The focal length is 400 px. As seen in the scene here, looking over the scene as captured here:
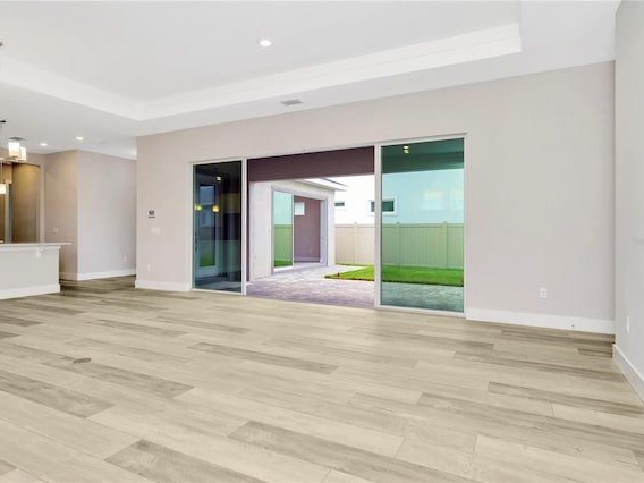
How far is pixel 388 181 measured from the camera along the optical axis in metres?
5.68

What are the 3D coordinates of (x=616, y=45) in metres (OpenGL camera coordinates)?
(2.60, 1.73, -3.57)

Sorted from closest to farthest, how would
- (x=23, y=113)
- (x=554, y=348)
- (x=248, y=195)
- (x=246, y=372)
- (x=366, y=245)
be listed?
1. (x=246, y=372)
2. (x=554, y=348)
3. (x=23, y=113)
4. (x=248, y=195)
5. (x=366, y=245)

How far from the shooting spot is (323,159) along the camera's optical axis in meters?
8.15

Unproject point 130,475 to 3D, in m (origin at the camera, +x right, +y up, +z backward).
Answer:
(-0.84, -1.03, -1.71)

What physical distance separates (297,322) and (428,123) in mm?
3120

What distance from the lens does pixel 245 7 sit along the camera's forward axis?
3.89 metres

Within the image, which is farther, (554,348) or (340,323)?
(340,323)

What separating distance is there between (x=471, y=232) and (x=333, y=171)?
3.58 m

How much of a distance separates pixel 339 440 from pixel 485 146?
13.7ft

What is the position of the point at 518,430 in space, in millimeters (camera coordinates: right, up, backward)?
(1063, -1021, -2171)

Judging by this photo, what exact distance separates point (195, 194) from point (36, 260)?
9.96 ft

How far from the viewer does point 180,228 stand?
7251 mm

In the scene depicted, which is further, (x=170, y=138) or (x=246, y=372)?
(x=170, y=138)

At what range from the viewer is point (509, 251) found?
4.87 m

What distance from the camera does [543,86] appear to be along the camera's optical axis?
15.5ft

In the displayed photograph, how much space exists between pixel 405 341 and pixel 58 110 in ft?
20.4

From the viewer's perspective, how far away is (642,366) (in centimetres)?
269

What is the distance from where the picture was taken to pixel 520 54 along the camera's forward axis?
432 cm

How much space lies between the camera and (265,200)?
10453 mm

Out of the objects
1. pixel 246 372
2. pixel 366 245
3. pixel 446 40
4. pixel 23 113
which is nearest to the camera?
pixel 246 372

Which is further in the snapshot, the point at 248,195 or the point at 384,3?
the point at 248,195

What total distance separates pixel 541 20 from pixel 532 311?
3.08 meters
